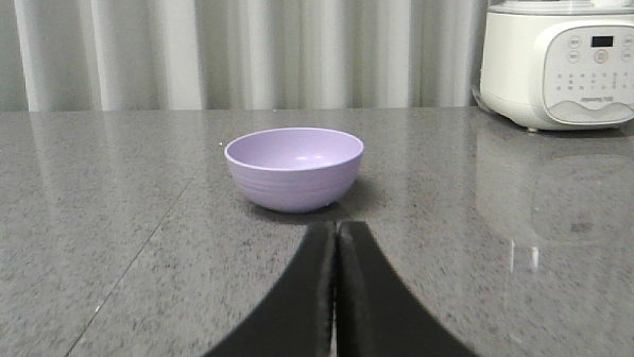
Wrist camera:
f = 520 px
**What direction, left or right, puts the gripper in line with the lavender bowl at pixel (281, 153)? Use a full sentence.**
With the gripper as reference, the lavender bowl at pixel (281, 153) sits to the left.

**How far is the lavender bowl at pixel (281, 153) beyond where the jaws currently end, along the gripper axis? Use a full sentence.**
Only counting the approach direction, the lavender bowl at pixel (281, 153) is forward of the fingertip plane by 0.408m.

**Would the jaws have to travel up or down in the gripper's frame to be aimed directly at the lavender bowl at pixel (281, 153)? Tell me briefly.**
Go down.

